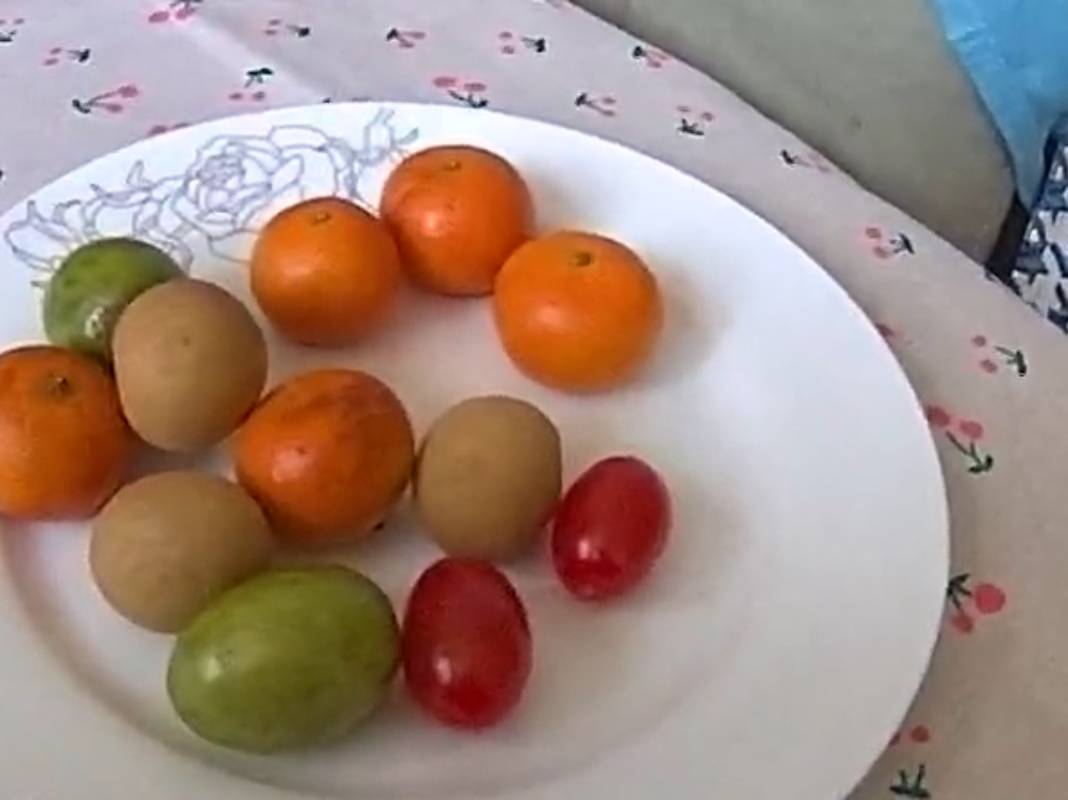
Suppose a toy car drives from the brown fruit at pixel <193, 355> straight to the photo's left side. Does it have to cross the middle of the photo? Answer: no
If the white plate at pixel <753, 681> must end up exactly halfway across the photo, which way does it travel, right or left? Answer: left
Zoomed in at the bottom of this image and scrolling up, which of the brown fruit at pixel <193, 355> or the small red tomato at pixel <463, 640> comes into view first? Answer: the small red tomato
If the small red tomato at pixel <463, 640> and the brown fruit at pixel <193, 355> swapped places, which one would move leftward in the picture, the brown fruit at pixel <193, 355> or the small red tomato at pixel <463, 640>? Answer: the small red tomato
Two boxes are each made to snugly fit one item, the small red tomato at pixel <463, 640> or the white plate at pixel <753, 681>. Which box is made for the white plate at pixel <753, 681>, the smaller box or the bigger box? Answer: the bigger box
